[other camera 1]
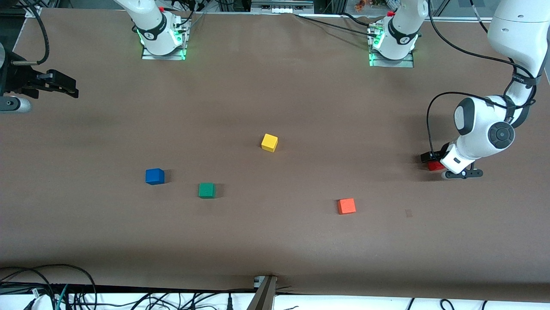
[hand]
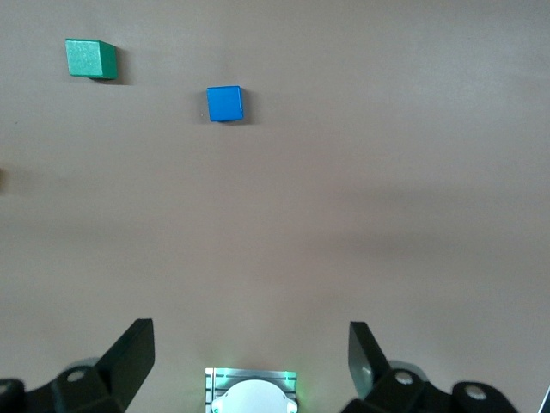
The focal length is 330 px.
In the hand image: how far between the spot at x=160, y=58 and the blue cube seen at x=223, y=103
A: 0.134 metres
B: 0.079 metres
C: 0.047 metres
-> A
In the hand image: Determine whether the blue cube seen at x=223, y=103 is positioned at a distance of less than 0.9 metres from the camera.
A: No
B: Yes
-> B
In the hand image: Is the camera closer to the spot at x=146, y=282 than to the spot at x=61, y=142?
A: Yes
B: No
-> B
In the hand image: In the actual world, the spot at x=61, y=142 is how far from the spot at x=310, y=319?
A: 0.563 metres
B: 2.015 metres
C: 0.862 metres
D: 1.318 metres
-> A
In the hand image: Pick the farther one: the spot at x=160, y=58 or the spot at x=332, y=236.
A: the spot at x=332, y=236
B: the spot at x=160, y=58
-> A
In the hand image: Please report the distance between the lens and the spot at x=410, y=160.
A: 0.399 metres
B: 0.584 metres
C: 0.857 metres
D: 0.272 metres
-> B
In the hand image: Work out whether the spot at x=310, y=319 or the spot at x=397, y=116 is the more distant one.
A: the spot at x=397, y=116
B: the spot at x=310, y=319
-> B
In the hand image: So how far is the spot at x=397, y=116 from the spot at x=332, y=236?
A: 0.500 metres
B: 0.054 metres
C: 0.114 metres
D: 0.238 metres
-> D
